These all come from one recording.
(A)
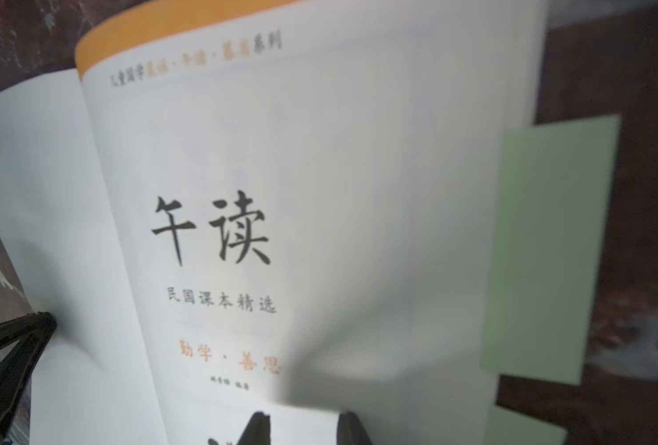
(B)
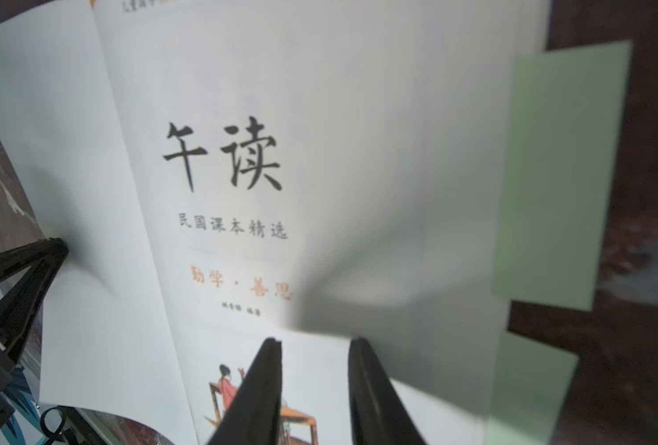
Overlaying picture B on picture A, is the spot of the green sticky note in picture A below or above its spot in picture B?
below
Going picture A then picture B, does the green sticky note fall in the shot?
no
